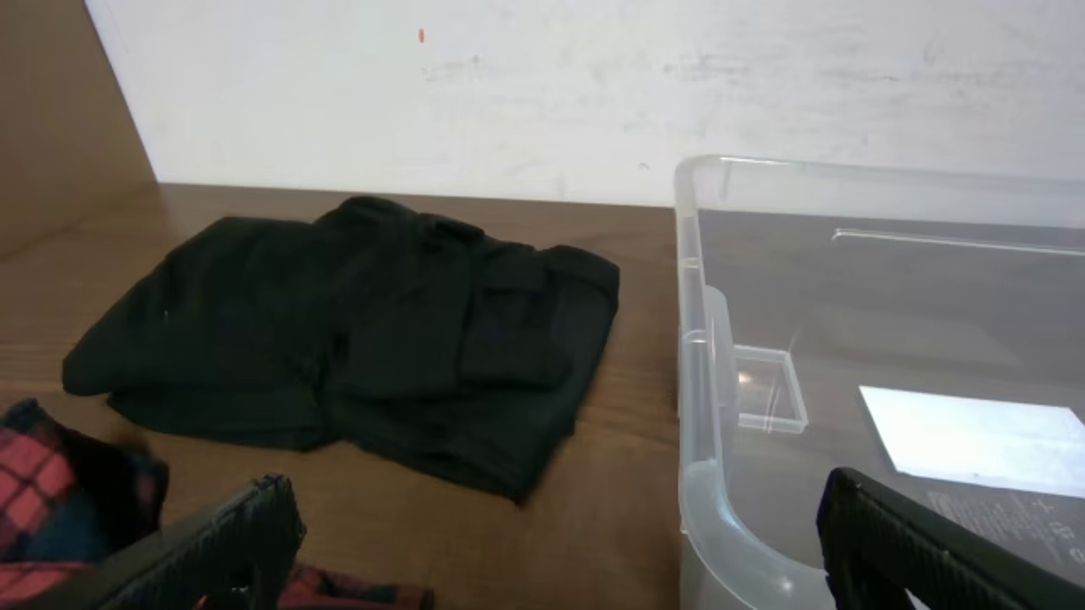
**Does the garment at [370, 327] measure less than 10 cm from side to side? True or false?**
False.

**Judging from the image, how far is the container at [875, 278] from the garment at [370, 327] in centimetres?**
30.5

